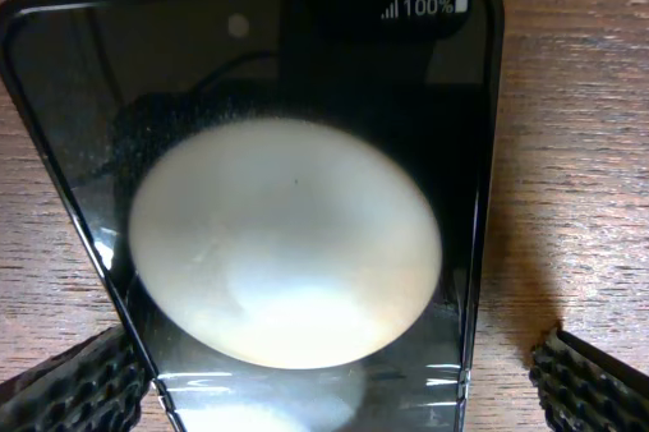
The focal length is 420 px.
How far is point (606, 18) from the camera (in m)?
0.062
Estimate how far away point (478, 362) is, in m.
0.099
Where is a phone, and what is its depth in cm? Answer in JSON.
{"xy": [142, 61], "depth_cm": 5.8}
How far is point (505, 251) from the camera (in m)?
0.083
